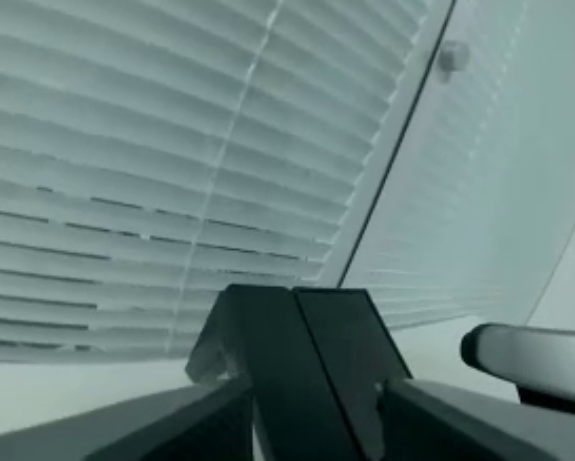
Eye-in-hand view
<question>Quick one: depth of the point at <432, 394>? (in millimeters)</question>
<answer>73 mm</answer>
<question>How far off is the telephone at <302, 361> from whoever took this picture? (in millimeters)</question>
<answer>159 mm</answer>
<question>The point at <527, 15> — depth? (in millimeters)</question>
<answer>341 mm</answer>
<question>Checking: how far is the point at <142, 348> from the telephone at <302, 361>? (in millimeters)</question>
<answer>188 mm</answer>
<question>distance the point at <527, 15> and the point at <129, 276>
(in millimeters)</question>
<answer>606 mm</answer>
